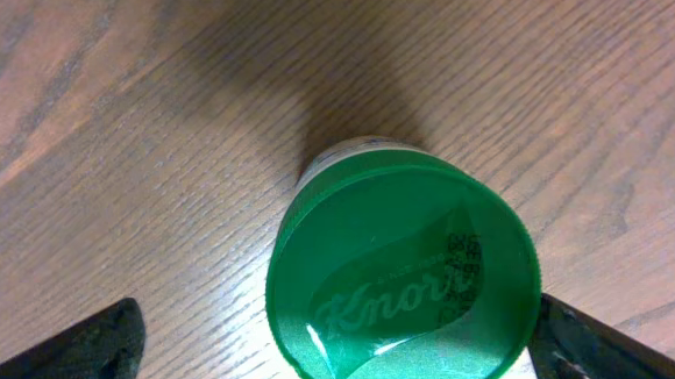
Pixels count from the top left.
* **the green Knorr lid at (402, 293) depth from viewpoint:** 8.6 cm
* **depth reading for the spot at pixel (204, 54):** 15.6 cm
* **greater camera distance (the spot at pixel (319, 237), the spot at pixel (155, 372)):** the spot at pixel (155, 372)
